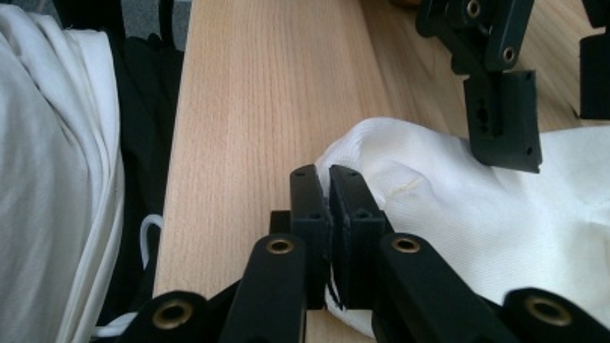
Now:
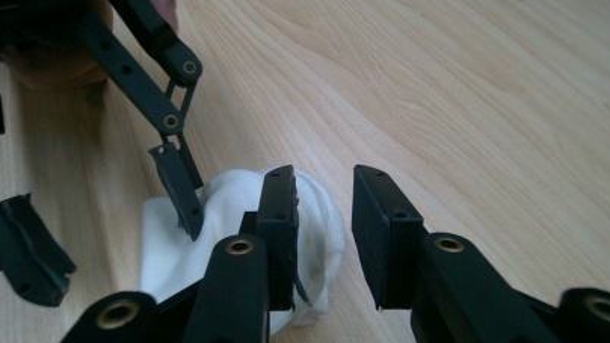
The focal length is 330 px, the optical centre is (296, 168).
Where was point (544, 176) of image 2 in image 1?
out of view
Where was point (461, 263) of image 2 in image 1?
on the gripper
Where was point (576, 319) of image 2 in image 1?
on the gripper
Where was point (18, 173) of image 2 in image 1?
[300, 89]
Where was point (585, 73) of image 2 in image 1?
out of view
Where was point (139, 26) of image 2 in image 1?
moved
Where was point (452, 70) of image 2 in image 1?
out of view
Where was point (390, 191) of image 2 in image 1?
on the gripper
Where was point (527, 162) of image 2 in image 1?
out of view
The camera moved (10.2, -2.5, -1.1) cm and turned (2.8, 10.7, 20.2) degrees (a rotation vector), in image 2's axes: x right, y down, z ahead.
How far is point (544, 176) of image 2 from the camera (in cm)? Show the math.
In image 1: out of view, so can't triangulate
Estimated depth ≈ 19.5 cm
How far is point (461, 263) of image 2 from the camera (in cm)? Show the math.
In image 1: it moves with the camera, so can't triangulate
Estimated depth ≈ 6.2 cm
